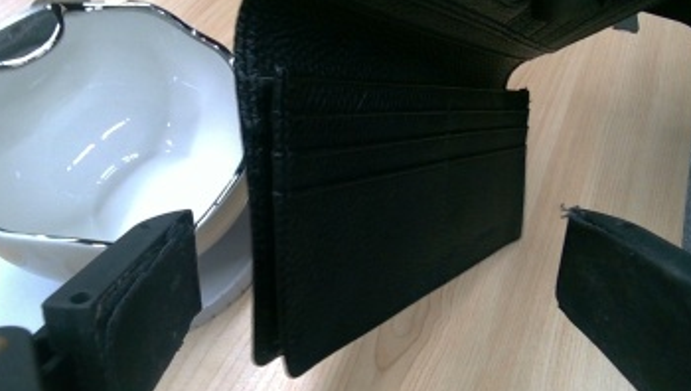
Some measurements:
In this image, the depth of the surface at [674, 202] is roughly 27.9 cm.
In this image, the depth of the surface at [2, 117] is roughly 17.8 cm.
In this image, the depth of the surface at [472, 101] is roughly 19.6 cm.
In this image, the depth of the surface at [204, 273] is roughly 22.7 cm.
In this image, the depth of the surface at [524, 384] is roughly 21.5 cm.
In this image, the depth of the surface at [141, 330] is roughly 7.1 cm.
